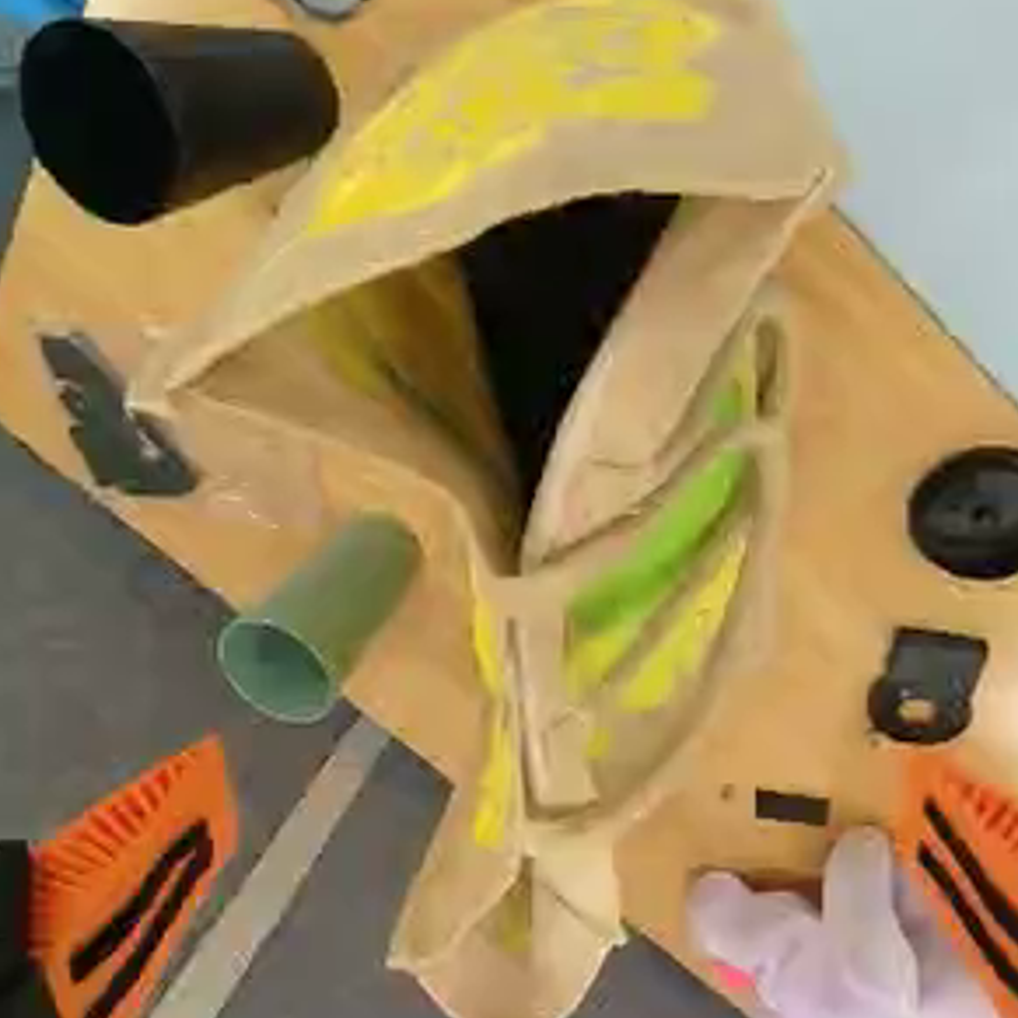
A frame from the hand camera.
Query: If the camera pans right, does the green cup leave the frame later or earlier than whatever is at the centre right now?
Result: Earlier.
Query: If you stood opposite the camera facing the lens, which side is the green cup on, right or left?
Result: Right.
